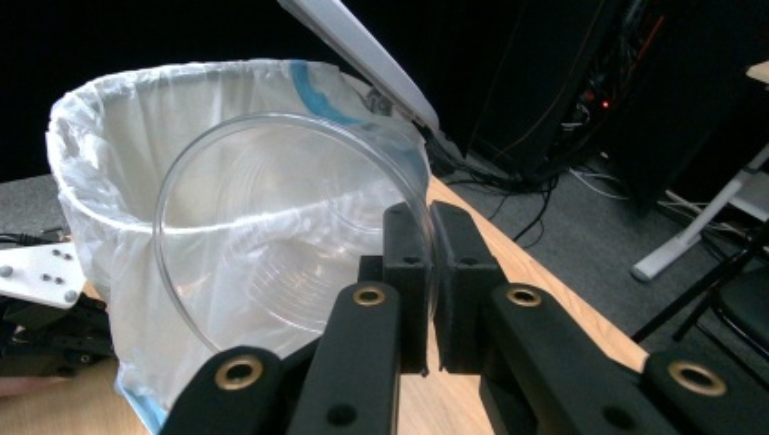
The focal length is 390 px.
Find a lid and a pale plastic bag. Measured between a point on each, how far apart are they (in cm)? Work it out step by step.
Lid: pixel (396, 87), depth ≈ 17.6 cm
Pale plastic bag: pixel (126, 122), depth ≈ 27.6 cm
Difference in the image plane ≈ 18.8 cm
Depth difference = 27.6 - 17.6 = 10.0 cm
Total distance = sqrt(difference in the image plane^2 + depth difference^2) = sqrt(18.8^2 + 10.0^2) = 21.3 cm
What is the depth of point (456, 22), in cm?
144.8
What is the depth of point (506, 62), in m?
1.486
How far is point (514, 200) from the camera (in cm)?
174.9
